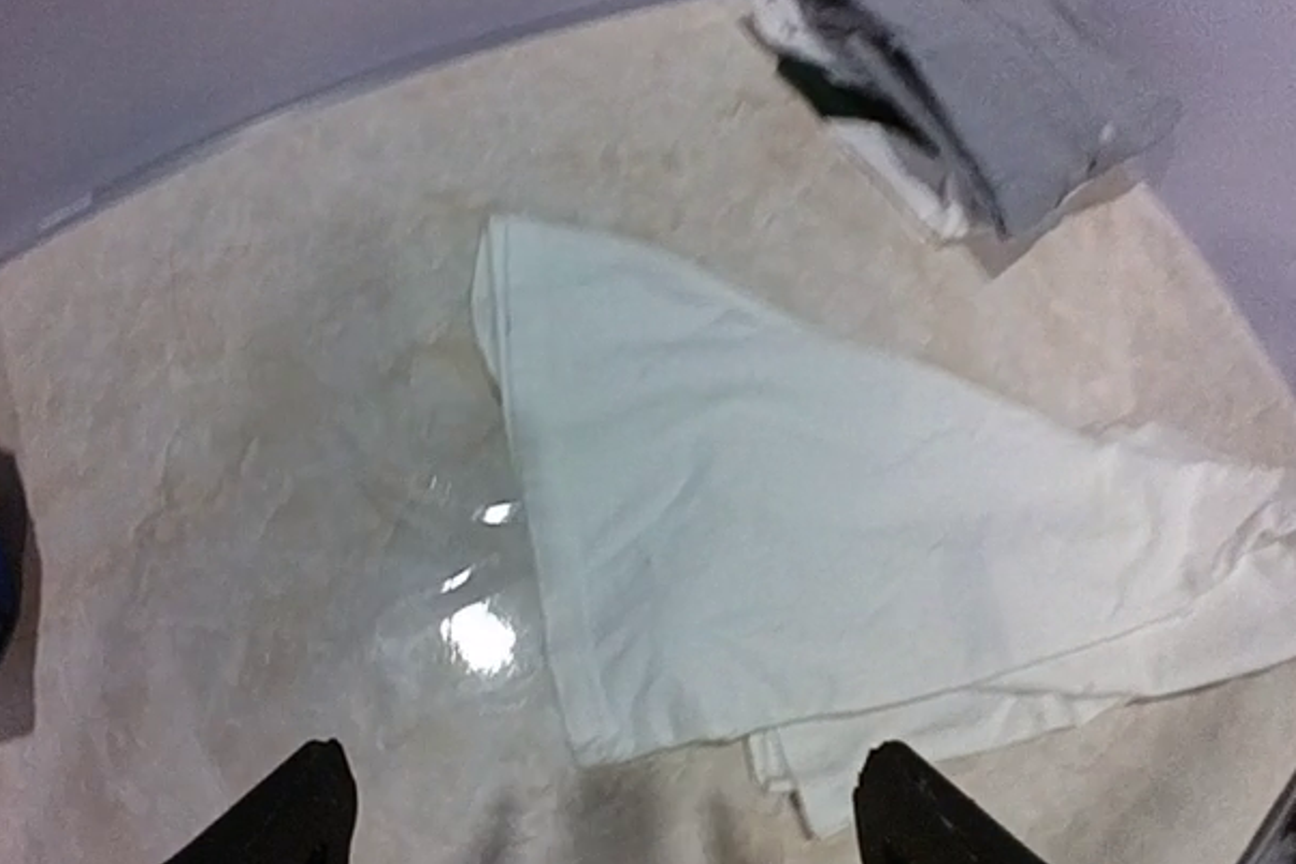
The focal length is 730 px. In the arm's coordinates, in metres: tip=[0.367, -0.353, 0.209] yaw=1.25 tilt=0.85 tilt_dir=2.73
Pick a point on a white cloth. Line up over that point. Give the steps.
White cloth: pixel (815, 551)
Spot straight below the gripper: (556, 739)
Offset right in the picture ≈ 0.111 m
Offset up in the picture ≈ 0.079 m
Picture right, in the arm's axes = (cos(yaw), sin(yaw)) = (cos(1.25), sin(1.25)) = (0.315, 0.949)
Picture up, in the arm's axes = (-sin(yaw), cos(yaw)) = (-0.949, 0.315)
Move = offset right × picture right + offset up × picture up = 0.111 × (0.315, 0.949) + 0.079 × (-0.949, 0.315) = (-0.040, 0.130) m
Goal = tip + move = (0.367, -0.353) + (-0.040, 0.130) = (0.327, -0.223) m
Distance to move = √((-0.040)² + 0.130²) = 0.136 m
Already lined up (within 0.02 m)? 0.136 ≥ 0.02, so no
